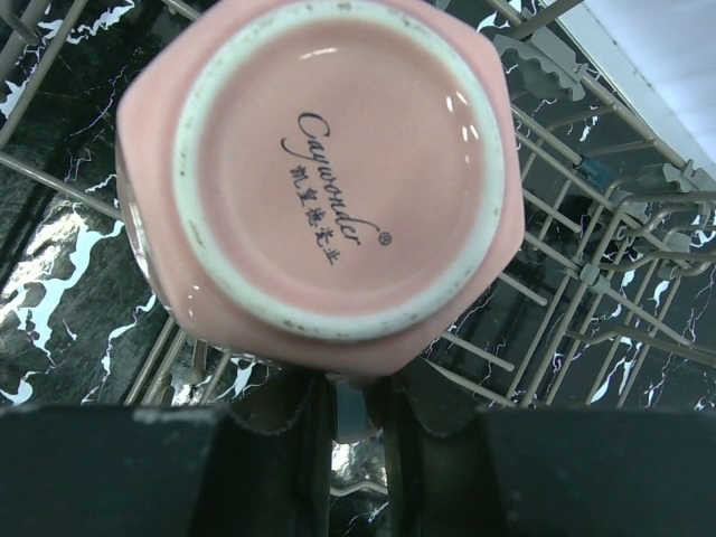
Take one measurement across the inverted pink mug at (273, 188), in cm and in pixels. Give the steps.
Physical size ≈ 8.2 cm
Edge pixels: (118, 188), (520, 188)
Size in the image = 520 − 118 = 402 px
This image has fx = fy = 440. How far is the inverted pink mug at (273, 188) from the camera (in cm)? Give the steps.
Depth = focal length × physical size ÷ size in the image = 440 × 8.2 ÷ 402 = 9.0 cm
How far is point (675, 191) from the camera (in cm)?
22.2
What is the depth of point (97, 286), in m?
0.216
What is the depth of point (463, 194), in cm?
8.9
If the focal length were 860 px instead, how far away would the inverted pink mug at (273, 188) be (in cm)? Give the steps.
Depth = focal length × physical size ÷ size in the image = 860 × 8.2 ÷ 402 = 17.5 cm
